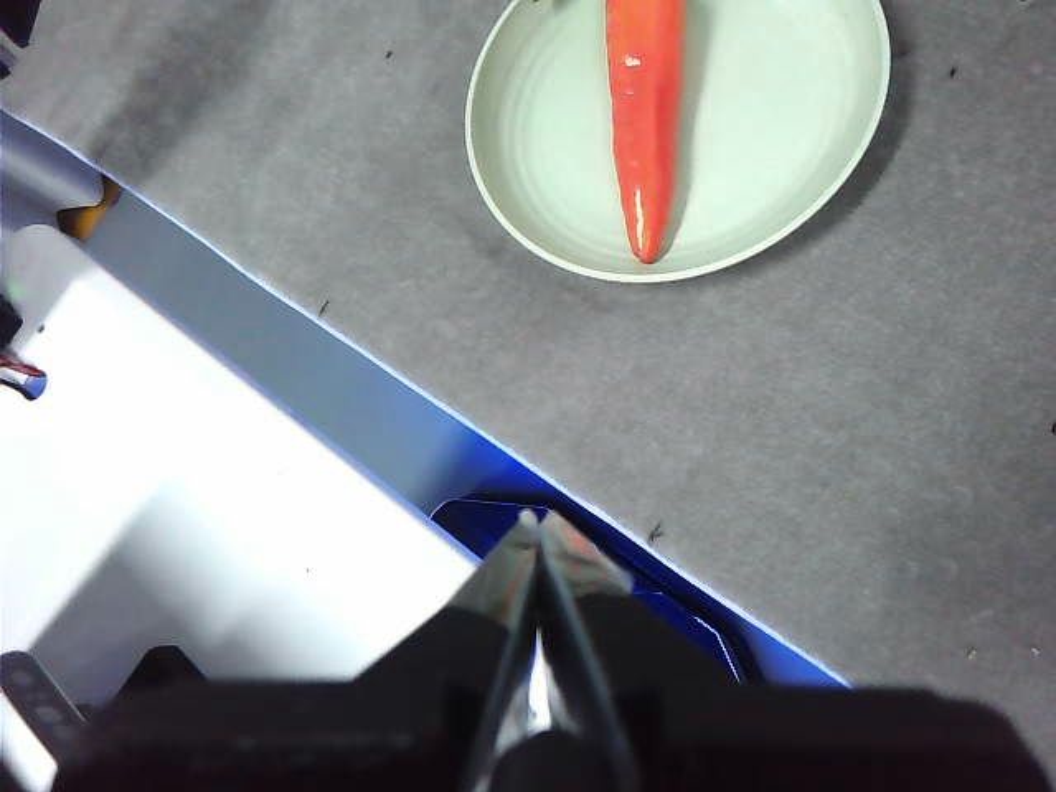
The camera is 334 mm above the work surface.
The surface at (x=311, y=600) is 0 mm above the work surface.
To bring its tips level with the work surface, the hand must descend 204 mm.
